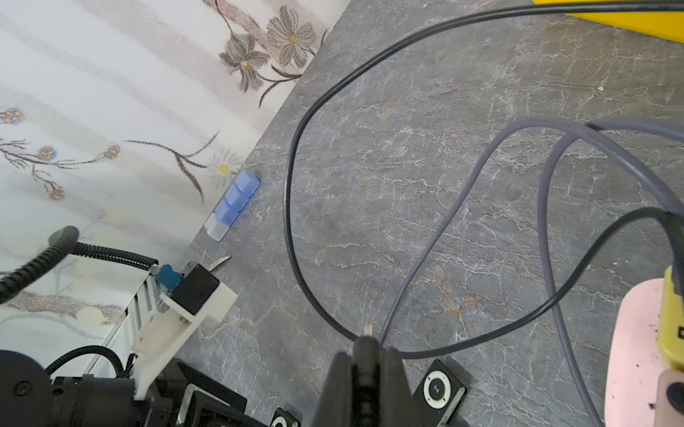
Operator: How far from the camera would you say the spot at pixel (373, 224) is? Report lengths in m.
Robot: 0.388 m.
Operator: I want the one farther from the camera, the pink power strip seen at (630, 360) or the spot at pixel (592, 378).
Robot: The spot at pixel (592, 378).
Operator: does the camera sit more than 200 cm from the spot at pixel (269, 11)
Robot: Nope.
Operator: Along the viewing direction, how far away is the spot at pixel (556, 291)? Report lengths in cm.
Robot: 23.8 cm.
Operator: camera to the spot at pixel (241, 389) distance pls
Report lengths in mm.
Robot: 428 mm.
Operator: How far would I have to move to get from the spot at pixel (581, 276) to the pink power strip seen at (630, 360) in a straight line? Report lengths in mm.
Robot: 64 mm.
